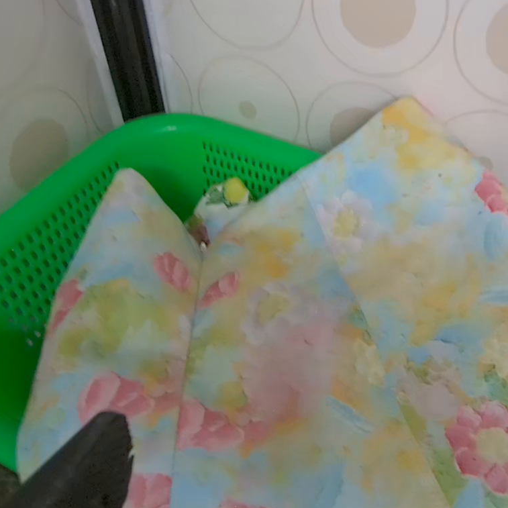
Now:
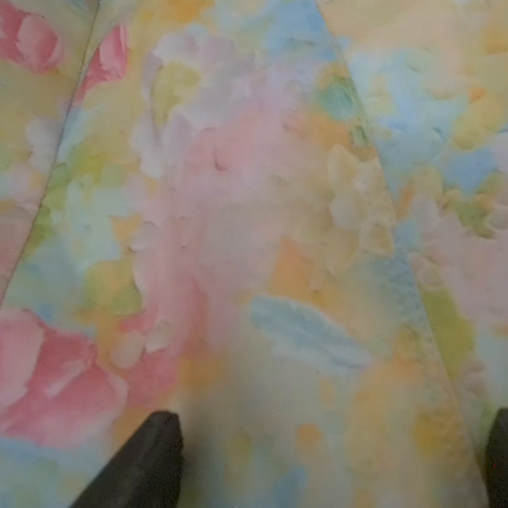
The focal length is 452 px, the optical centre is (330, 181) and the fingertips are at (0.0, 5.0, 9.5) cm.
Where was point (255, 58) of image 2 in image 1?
[316, 297]
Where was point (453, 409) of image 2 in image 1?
[417, 451]
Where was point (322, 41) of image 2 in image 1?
[347, 293]
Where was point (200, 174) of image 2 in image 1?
[296, 344]
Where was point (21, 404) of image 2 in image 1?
[199, 434]
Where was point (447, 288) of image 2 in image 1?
[411, 403]
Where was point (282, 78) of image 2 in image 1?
[331, 307]
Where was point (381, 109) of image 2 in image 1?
[376, 324]
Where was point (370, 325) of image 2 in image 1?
[374, 415]
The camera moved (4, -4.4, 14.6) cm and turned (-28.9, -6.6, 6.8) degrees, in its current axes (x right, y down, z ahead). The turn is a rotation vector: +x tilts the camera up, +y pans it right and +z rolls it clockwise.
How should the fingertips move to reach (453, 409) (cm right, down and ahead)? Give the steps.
In image 1: (417, 451)
Lens distortion: small, but non-square pixels can throw off triangulation
Depth ≈ 8.9 cm
Right of the camera ≈ 2.4 cm
Down from the camera ≈ 4.2 cm
From the fingertips = (right, down, depth) - fingertips = (2.4, 4.2, 8.9) - (0.0, 5.0, 9.5) = (2.4, -0.8, -0.6) cm
Would closing now pinch that exact spot? maybe
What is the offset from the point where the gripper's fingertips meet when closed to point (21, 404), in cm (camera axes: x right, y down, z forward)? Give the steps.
In image 1: (199, 434)
Lens distortion: small
Corrected for the turn = (199, 434) rotated by (28.9, 6.6, -6.8) degrees = (281, 190)
Shift in x = 281 - 21 = 260 px
Pixels from centre = 281 - 330 = -49 px
Depth = (focal length * move right - pixels from centre * move ahead) / shift = (452 * 4 - (-49) * 14.6) / 260 = (1808 - (-715.4)) / 260 = 2523.4 / 260 = 9.7 cm
Right of the camera ≈ -6.6 cm
Down from the camera ≈ 4.5 cm
From the fingertips = (right, down, depth) - fingertips = (-6.6, 4.5, 9.7) - (0.0, 5.0, 9.5) = (-6.6, -0.5, 0.2) cm
Would closing now pinch that exact spot? no
